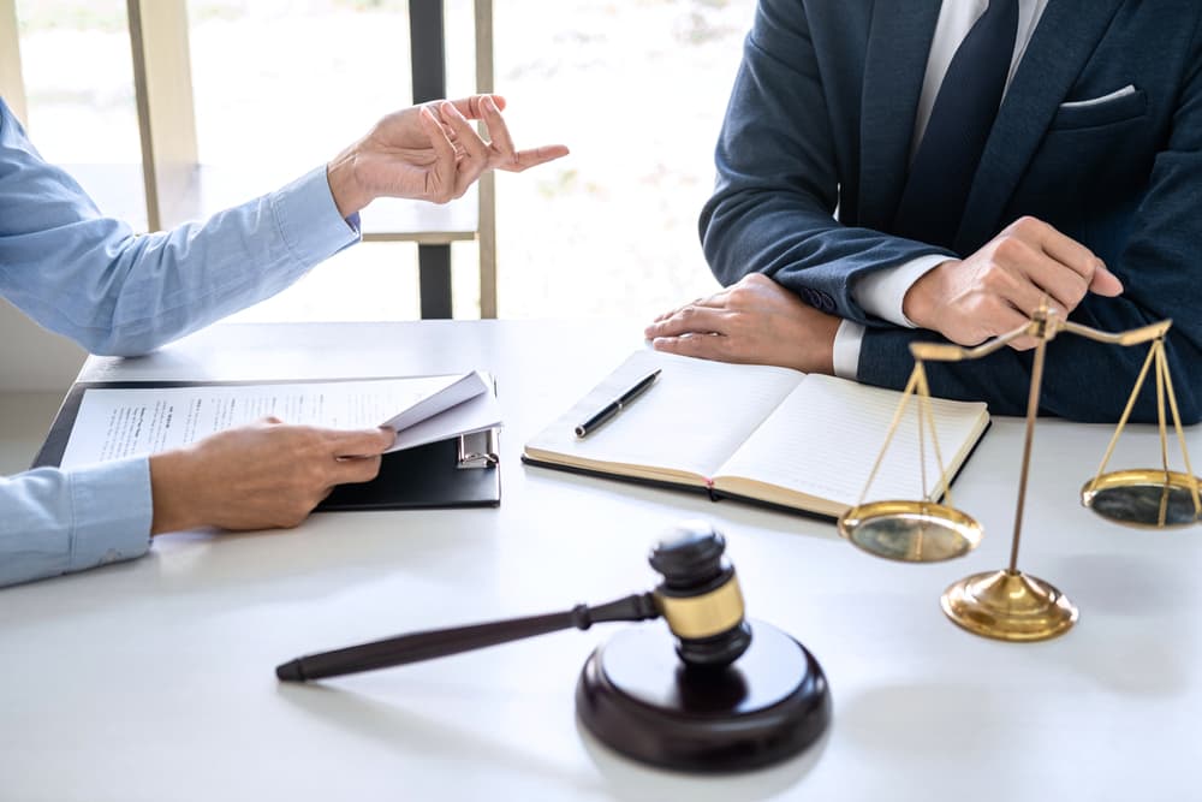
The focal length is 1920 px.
which one closer to camera, the scale pan near (910, 530) or the document page near (253, 403)? Reply in plain English.
Closer: the scale pan
Not the pixel distance, the real one: how far is the scale pan near (910, 530) from the open notebook near (760, 437)? Reply in plain English.
Best guess: 20.0 centimeters.
How long do you think the open notebook is? Reply in plain English.
26.0 centimeters or so.
I want to know how far the notebook page near (851, 443) is from the camera. Reply in plain English.
Approximately 114.9 centimeters.
How long is the scale pan near (910, 530) in actual size? Reply in plain English.
Looks like 7.1 centimeters.
